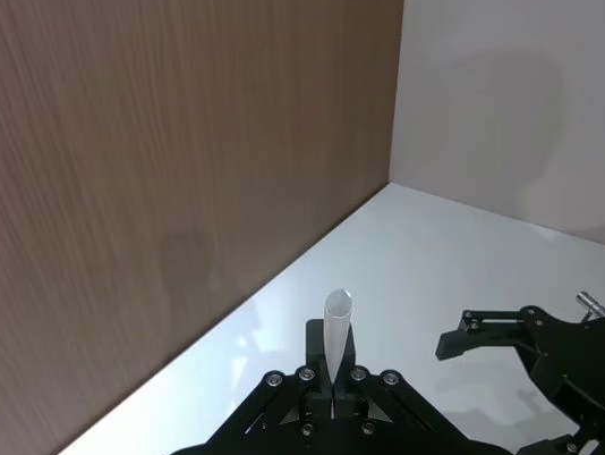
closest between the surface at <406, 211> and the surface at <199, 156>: The surface at <199, 156>.
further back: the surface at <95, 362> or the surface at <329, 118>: The surface at <329, 118>.
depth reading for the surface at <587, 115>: 60.8 centimetres.
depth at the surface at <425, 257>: 67.9 centimetres.
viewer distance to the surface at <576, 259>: 66.0 centimetres.
